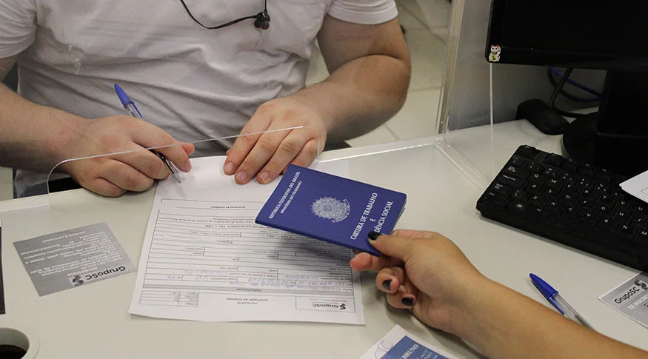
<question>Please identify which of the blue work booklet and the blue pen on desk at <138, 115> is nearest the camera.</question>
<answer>the blue work booklet</answer>
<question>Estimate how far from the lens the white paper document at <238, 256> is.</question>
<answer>about 80.5 cm</answer>
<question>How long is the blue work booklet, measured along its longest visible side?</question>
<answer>about 12.2 cm</answer>
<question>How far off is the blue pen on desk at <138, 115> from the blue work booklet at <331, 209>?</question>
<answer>about 25.8 cm</answer>
